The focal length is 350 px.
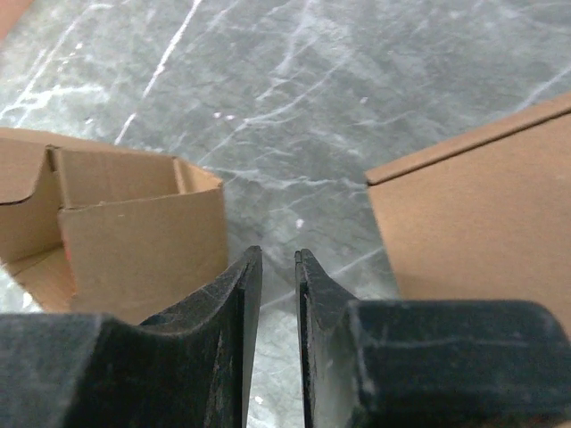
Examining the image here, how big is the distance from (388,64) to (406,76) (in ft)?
0.039

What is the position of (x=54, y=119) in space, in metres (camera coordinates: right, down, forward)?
(-0.215, -0.084, 0.314)

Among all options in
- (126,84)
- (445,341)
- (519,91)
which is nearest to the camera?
(445,341)

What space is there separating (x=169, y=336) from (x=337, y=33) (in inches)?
7.75

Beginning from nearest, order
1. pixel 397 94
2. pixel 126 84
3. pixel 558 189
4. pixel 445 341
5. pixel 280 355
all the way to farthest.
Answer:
1. pixel 445 341
2. pixel 558 189
3. pixel 397 94
4. pixel 280 355
5. pixel 126 84

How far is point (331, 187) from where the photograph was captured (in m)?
0.193

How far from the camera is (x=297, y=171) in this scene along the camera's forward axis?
20.3 centimetres

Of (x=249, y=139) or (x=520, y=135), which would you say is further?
(x=249, y=139)

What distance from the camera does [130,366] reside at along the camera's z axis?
0.115 feet

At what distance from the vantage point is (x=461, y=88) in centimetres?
16.6

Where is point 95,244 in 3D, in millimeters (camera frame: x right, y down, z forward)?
(-70, 12, 124)

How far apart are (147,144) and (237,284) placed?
0.645 feet

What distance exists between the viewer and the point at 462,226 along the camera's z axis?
0.109 meters

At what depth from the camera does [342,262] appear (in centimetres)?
18.9

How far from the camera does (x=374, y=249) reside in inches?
7.15

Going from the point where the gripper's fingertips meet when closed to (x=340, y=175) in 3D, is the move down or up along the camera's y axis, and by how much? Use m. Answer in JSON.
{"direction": "up", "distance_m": 0.037}

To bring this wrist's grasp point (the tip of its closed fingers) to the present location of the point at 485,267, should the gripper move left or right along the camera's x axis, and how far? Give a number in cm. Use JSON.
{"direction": "right", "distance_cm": 6.2}

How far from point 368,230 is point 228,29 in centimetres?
16.1

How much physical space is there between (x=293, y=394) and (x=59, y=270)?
0.187 metres

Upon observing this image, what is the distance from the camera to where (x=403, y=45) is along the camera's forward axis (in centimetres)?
17.9

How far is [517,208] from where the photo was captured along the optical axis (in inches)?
4.03

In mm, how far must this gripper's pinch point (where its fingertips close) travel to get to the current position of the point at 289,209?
58

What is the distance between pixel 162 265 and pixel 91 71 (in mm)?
233

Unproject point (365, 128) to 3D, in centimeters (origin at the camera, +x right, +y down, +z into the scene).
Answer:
(3.9, -4.4, 18.7)

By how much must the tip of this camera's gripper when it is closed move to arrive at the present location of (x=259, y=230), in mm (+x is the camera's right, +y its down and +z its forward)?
(-17, -5, 63)

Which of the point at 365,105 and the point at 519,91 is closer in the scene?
the point at 519,91

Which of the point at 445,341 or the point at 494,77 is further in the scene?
the point at 494,77
